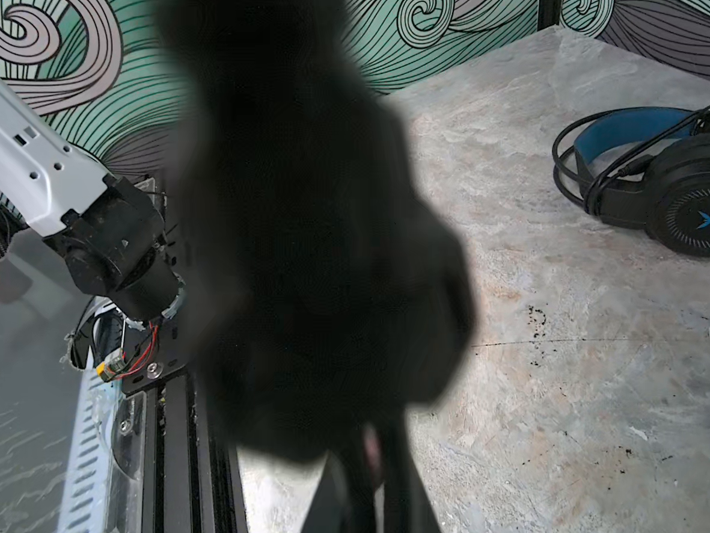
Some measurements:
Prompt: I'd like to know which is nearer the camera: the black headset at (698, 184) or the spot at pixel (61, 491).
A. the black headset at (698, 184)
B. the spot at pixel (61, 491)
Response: A

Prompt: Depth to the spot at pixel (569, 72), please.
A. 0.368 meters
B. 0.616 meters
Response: B

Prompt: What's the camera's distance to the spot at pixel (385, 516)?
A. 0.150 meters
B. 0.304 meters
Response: B

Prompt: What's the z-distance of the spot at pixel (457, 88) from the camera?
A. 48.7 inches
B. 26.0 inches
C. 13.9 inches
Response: B

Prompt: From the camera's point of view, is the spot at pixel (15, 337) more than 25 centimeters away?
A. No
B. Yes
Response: B

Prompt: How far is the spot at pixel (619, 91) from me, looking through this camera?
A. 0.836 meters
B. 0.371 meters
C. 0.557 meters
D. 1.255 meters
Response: C

